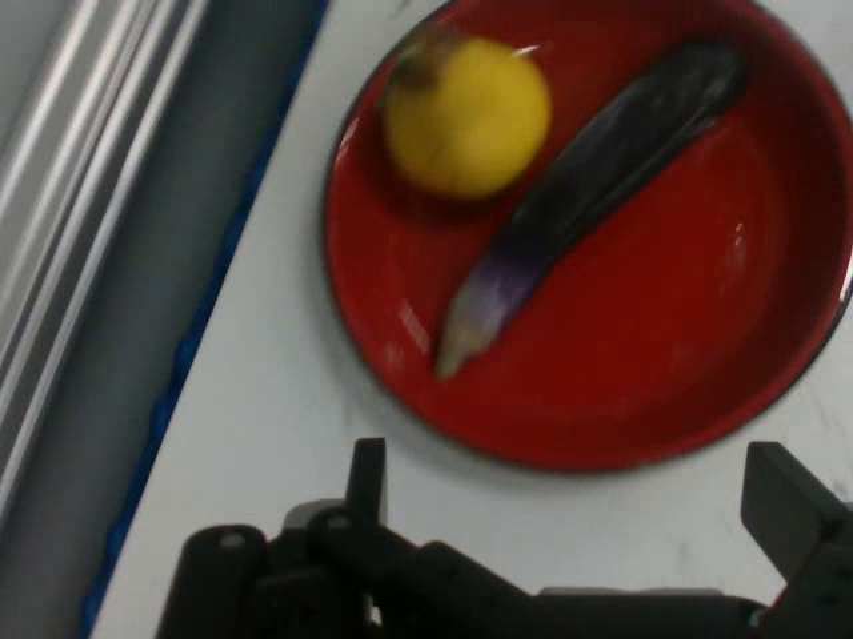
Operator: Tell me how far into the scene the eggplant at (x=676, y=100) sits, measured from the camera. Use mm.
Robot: Roughly 378 millimetres
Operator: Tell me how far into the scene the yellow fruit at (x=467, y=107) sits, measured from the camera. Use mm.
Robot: Roughly 359 millimetres
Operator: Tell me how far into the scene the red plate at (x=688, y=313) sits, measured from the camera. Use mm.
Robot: Roughly 374 millimetres
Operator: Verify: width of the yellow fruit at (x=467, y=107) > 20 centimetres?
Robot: No
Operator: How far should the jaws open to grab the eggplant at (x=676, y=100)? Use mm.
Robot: Roughly 35 millimetres
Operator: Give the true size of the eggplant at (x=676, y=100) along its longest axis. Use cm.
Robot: Roughly 18.8 centimetres
